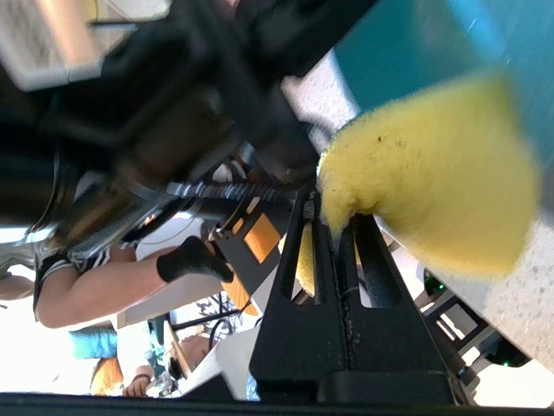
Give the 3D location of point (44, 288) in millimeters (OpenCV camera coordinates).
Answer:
(-703, 242, 1150)

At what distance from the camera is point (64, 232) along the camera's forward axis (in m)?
0.185

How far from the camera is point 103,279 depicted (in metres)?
1.075

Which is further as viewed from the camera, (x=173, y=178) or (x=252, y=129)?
(x=173, y=178)

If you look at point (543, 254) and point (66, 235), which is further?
point (543, 254)

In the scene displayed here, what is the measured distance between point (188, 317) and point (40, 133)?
2.160 metres

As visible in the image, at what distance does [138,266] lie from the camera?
106.6 centimetres

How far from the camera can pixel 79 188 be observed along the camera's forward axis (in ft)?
0.562

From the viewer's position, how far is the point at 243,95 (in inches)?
5.71

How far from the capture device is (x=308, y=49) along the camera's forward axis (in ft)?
0.525

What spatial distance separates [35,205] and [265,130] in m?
0.101

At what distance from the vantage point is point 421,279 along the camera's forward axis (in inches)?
42.84

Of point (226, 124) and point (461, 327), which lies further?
point (461, 327)

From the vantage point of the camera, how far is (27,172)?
151mm

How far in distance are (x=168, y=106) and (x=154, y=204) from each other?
54 millimetres

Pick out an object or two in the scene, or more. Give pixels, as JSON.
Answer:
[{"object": "yellow sponge", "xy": [431, 174]}]

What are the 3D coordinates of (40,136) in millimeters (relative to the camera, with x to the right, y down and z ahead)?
(-93, -28, 150)

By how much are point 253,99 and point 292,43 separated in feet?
0.109
